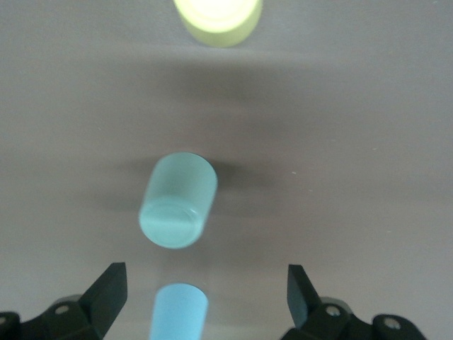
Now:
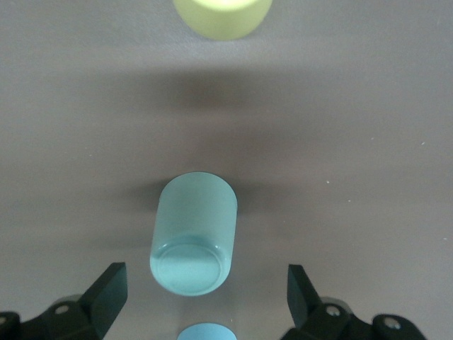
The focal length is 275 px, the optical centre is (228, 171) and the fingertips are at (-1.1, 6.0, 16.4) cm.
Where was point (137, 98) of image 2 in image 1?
[142, 86]
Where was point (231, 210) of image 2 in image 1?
[210, 186]
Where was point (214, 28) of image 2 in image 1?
[208, 40]
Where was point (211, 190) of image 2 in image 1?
[196, 168]
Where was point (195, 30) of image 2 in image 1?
[194, 37]
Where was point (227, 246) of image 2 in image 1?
[202, 212]
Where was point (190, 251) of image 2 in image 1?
[172, 212]
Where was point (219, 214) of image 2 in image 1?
[199, 188]
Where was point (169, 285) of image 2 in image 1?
[152, 236]
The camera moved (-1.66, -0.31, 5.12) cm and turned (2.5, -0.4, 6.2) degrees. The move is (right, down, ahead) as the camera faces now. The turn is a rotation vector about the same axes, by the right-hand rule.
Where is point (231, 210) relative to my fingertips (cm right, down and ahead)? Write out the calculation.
In image 1: (210, 186)
Lens distortion: small
With the camera's turn undone = (210, 186) rotated by (-2.5, 0.4, -6.2) degrees = (214, 200)
Shift in x = 214 - 231 = -17 px
Pixels from centre = 214 - 228 = -14 px
Depth = (focal length * move right - pixels from centre * move ahead) / shift = (275 * (-1.66) - (-14) * 5.12) / (-17) = (-456.5 - (-71.68)) / (-17) = -384.82 / (-17) = 22.6 cm
Right of the camera = (x - centre x) * depth / focal length = (231 - 228) * 22.6 / 275 = 0.2 cm
Down from the camera = (y - centre y) * depth / focal length = (210 - 171) * 22.6 / 275 = 3.2 cm
From the fingertips = (right, down, depth) - fingertips = (0.2, 3.2, 22.6) - (-1.1, 6.0, 16.4) = (1.3, -2.8, 6.2) cm
If I closed now, would that point be between the fingertips? no
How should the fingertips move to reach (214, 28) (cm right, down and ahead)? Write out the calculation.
In image 1: (208, 40)
Lens distortion: small
With the camera's turn undone = (208, 40) rotated by (-2.5, 0.4, -6.2) degrees = (197, 57)
Shift in y = 57 - 28 = 29 px
Pixels from centre = 57 - 171 = -114 px
Depth = (focal length * move down - pixels from centre * move ahead) / shift = (275 * (-0.31) - (-114) * 5.12) / 29 = (-85.25 - (-583.68)) / 29 = 498.43 / 29 = 17.2 cm
Right of the camera = (x - centre x) * depth / focal length = (214 - 228) * 17.2 / 275 = -0.9 cm
Down from the camera = (y - centre y) * depth / focal length = (28 - 171) * 17.2 / 275 = -8.9 cm
From the fingertips = (right, down, depth) - fingertips = (-0.9, -8.9, 17.2) - (-1.1, 6.0, 16.4) = (0.2, -14.9, 0.8) cm
If I closed now, would that point be between the fingertips? no
